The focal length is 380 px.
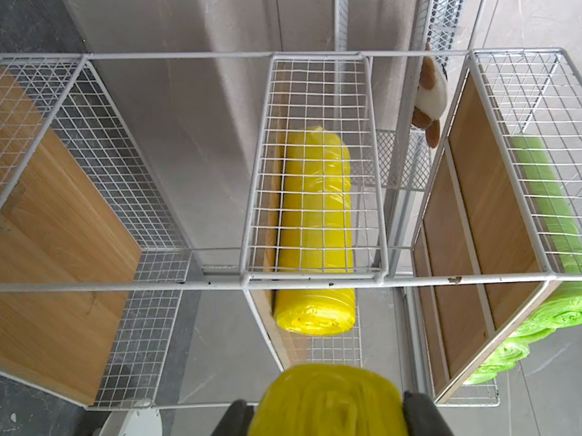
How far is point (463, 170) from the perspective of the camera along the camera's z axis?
0.330 m

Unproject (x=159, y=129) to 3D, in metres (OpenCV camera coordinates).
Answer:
(-0.194, -0.126, 0.600)

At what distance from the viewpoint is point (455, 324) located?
0.354 meters

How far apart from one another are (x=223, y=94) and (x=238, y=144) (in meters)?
0.089

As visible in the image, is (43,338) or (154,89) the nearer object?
(43,338)

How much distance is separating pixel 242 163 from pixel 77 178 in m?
0.260

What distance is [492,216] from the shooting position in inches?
10.60

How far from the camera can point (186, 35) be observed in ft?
1.579

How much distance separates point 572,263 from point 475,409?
2.113 ft

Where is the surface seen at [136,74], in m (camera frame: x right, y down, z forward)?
(-0.200, -0.178, 0.527)

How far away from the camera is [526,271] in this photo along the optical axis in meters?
0.221

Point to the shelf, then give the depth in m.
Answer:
(32, 260), 0.377 m

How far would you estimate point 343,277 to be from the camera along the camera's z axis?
0.658 feet

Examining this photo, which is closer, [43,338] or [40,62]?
[40,62]

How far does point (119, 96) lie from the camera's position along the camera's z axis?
55.5 centimetres

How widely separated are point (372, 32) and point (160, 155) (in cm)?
37.6

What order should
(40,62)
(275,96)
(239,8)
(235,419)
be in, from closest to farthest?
(235,419) < (275,96) < (40,62) < (239,8)

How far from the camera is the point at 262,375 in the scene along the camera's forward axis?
2.675 ft
